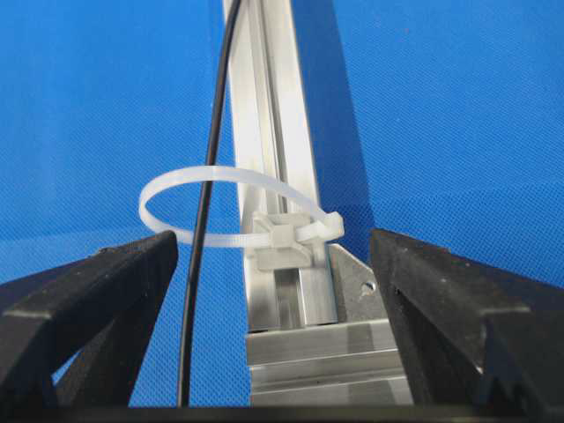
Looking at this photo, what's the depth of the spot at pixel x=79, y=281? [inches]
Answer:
~3.9 inches
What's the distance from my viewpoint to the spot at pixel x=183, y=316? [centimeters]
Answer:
~21.7 centimeters
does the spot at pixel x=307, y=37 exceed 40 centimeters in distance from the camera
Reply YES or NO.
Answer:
NO
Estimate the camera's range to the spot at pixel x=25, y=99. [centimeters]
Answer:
~27.6 centimeters
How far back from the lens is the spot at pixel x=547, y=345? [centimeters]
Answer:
~7.7 centimeters
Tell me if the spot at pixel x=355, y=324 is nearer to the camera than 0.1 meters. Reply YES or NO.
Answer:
NO
